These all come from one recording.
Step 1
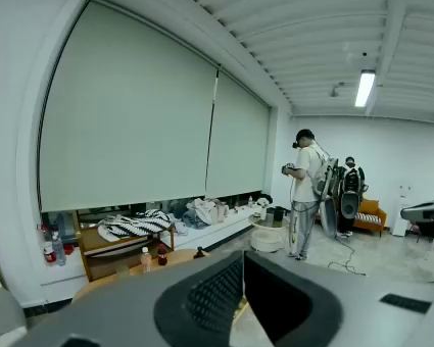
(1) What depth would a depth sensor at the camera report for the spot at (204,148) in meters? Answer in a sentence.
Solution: In camera coordinates, the spot at (204,148) has a depth of 1.99 m.
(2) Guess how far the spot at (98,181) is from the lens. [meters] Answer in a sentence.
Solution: From where the picture was taken, the spot at (98,181) is about 1.17 m away.
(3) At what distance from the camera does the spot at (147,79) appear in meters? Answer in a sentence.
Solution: The distance between the lens and the spot at (147,79) is 1.35 m.
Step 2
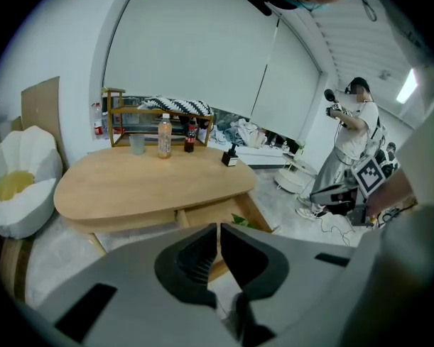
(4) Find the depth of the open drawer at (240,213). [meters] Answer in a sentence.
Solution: Relative to the camera, the open drawer at (240,213) sits at a depth of 0.51 m.
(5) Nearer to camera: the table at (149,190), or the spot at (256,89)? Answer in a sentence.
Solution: Of the table at (149,190) and the spot at (256,89), the shallower in depth is the table at (149,190).
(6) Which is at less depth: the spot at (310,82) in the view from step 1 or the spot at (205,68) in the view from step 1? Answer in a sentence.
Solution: Out of the spot at (310,82) in the view from step 1 and the spot at (205,68) in the view from step 1, closest to the camera is the spot at (205,68) in the view from step 1.
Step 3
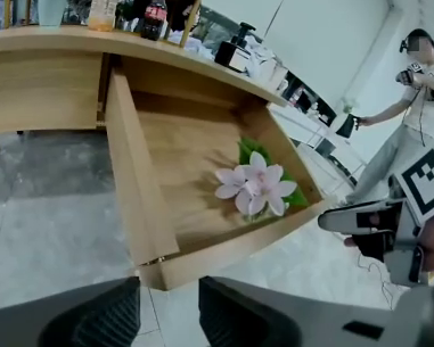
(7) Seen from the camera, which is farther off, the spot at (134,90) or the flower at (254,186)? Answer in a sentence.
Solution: Between the spot at (134,90) and the flower at (254,186), the object deeper in the scene is the spot at (134,90).
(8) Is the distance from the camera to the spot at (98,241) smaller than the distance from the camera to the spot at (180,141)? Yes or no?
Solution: No.
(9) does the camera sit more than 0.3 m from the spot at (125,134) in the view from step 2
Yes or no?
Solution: Yes.
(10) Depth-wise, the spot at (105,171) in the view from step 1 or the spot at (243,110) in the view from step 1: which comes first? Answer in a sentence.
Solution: In the comparison between the spot at (105,171) in the view from step 1 and the spot at (243,110) in the view from step 1, the closer to the camera is the spot at (105,171) in the view from step 1.
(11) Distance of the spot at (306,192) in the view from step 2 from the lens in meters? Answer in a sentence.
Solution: The spot at (306,192) in the view from step 2 is at a depth of 1.60 m.
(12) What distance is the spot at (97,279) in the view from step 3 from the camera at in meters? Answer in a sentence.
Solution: Along the camera's viewing axis, the spot at (97,279) in the view from step 3 is 0.30 m out.
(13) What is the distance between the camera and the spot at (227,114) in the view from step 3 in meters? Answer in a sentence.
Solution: The range from the camera to the spot at (227,114) in the view from step 3 is 0.43 m.
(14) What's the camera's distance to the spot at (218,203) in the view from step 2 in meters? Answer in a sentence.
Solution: The distance from the camera to the spot at (218,203) in the view from step 2 is 0.51 m.
